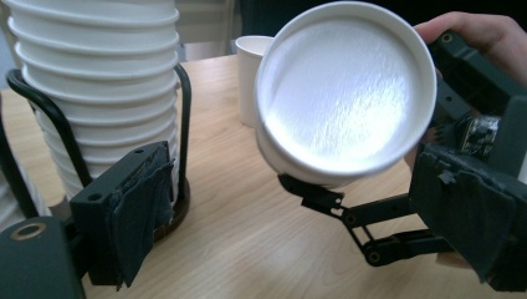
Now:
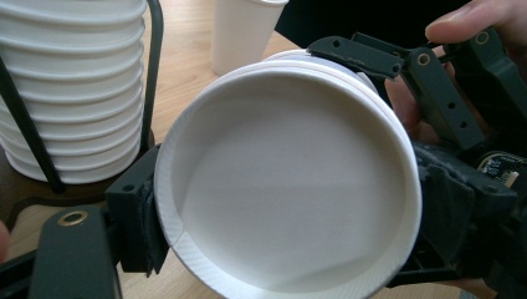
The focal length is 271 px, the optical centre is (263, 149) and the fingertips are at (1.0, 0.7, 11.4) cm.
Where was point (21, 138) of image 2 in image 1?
[77, 179]
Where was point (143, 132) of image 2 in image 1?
[180, 175]
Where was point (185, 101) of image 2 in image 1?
[217, 151]
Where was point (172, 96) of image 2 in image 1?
[205, 148]
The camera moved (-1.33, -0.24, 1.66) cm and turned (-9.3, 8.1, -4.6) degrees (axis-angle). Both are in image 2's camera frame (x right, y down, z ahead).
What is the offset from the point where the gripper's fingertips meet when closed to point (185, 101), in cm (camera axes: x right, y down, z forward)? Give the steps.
In image 1: (217, 151)
Lens distortion: small
With the camera's turn undone = (217, 151) rotated by (9.3, -8.1, 4.6) degrees = (177, 100)
Shift in x = 177 - 185 = -8 px, too small to triangulate
Depth ≈ 30.0 cm
Right of the camera = (x - centre x) × depth / focal length = (185 - 263) × 30.0 / 271 = -8.6 cm
Down from the camera = (y - centre y) × depth / focal length = (101 - 149) × 30.0 / 271 = -5.3 cm
Offset = (right, down, depth) - fingertips = (-8.6, -5.3, 30.0) - (1.0, 0.7, 11.4) = (-9.6, -6.0, 18.6) cm
Would the fingertips close on that exact spot? no
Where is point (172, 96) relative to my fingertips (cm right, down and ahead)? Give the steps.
In image 1: (205, 148)
Lens distortion: small
With the camera's turn undone = (205, 148) rotated by (9.3, -8.1, 4.6) degrees = (164, 96)
Shift in x = 164 - 172 = -8 px, too small to triangulate
Depth ≈ 30.1 cm
Right of the camera = (x - centre x) × depth / focal length = (172 - 263) × 30.1 / 271 = -10.1 cm
Down from the camera = (y - centre y) × depth / focal length = (96 - 149) × 30.1 / 271 = -5.9 cm
Offset = (right, down, depth) - fingertips = (-10.1, -5.9, 30.1) - (1.0, 0.7, 11.4) = (-11.1, -6.6, 18.7) cm
Would the fingertips close on that exact spot? no
